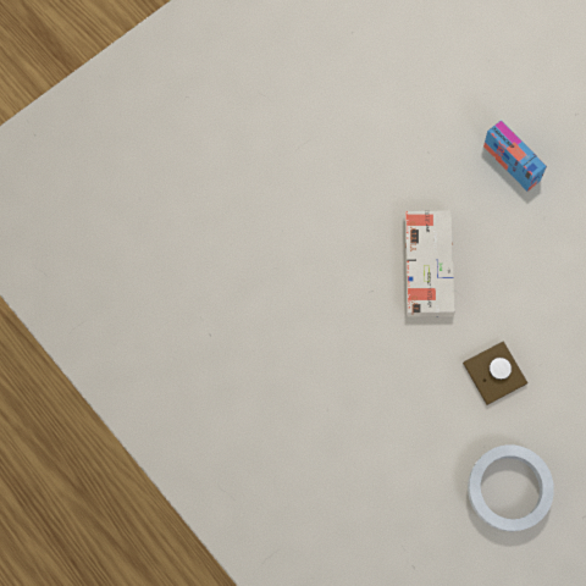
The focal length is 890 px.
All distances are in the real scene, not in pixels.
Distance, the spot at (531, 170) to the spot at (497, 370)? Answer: Approximately 271 millimeters
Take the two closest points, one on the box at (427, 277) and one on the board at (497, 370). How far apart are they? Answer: Approximately 60 millimeters
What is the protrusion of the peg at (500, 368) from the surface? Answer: Approximately 9 millimeters
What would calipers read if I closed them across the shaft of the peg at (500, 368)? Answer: Approximately 27 millimeters
